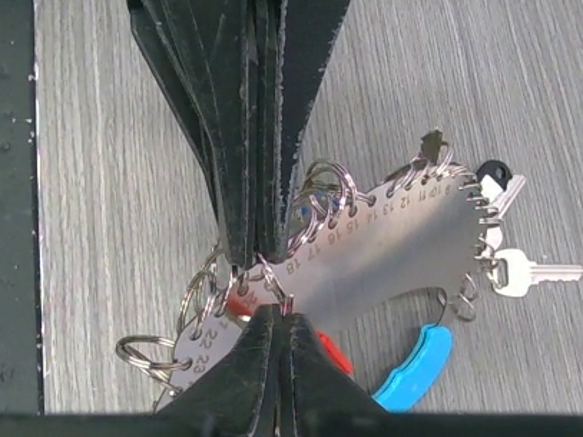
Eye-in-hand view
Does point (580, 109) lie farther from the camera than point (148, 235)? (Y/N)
Y
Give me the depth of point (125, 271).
Around 25.8 centimeters
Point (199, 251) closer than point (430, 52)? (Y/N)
Y
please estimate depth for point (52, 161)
Around 26.7 centimeters
